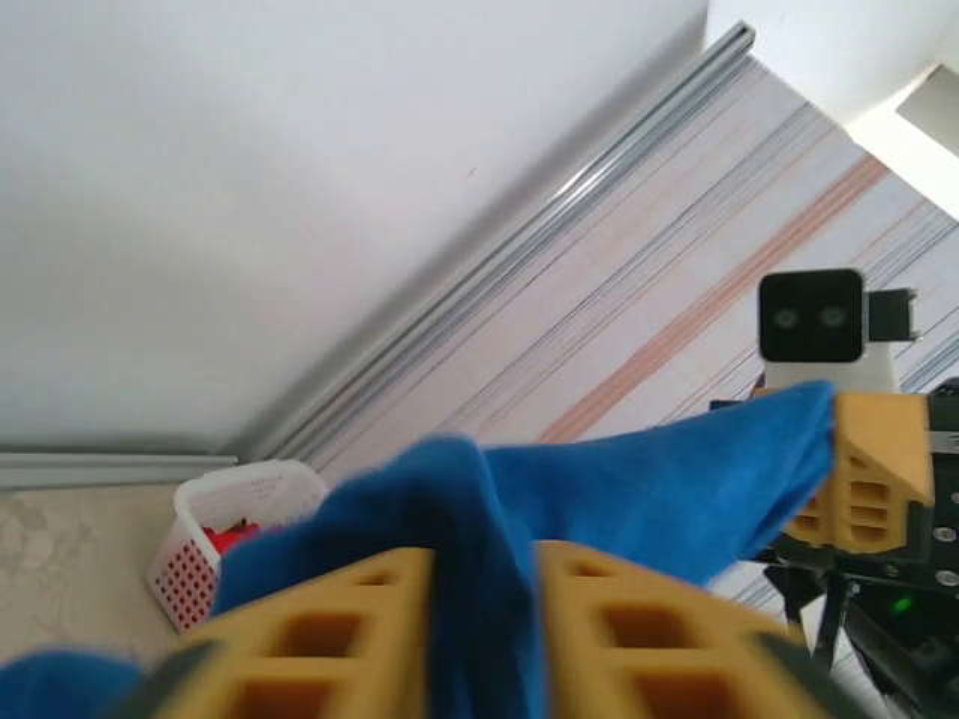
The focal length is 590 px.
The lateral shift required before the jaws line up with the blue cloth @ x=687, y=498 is 1.9 inches to the right.
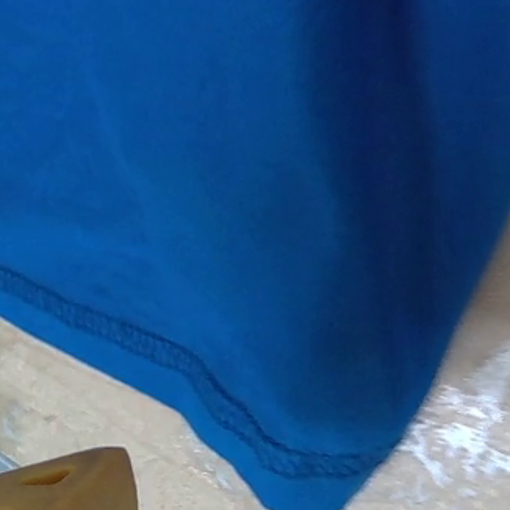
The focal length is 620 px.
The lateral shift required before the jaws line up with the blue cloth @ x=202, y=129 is 1.0 inches to the left.
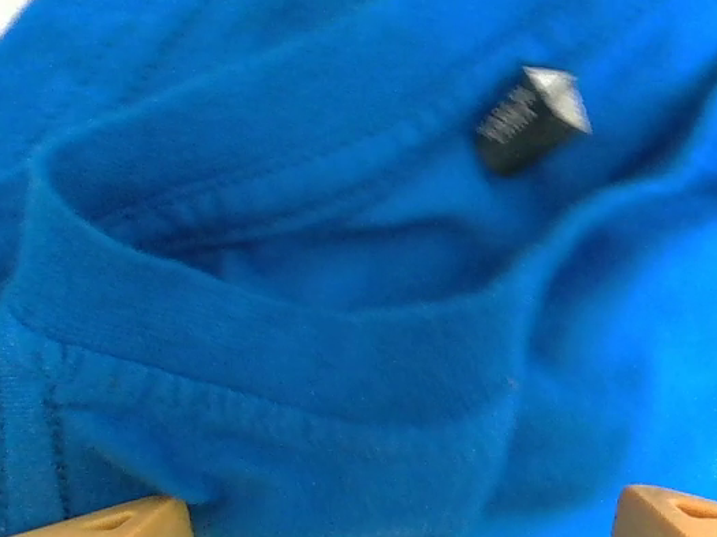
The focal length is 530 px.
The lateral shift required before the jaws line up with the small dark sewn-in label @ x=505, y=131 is 0.9 inches to the right.
